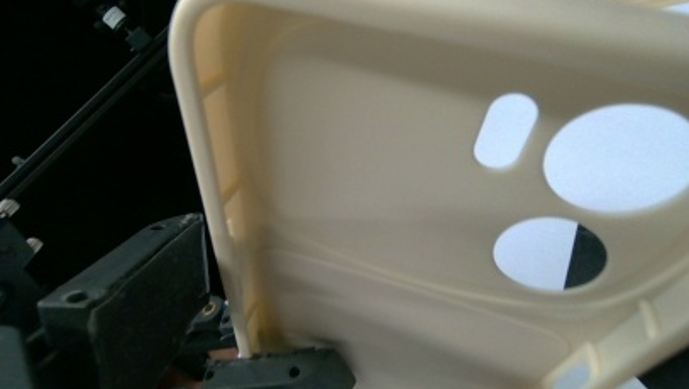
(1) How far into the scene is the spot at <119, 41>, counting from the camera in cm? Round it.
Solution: The estimated depth of the spot at <119, 41> from the camera is 86 cm.
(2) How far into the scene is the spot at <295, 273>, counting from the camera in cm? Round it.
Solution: The estimated depth of the spot at <295, 273> from the camera is 10 cm.
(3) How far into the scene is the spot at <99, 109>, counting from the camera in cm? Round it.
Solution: The estimated depth of the spot at <99, 109> from the camera is 85 cm.
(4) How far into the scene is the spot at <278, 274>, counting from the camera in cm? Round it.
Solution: The estimated depth of the spot at <278, 274> from the camera is 10 cm.
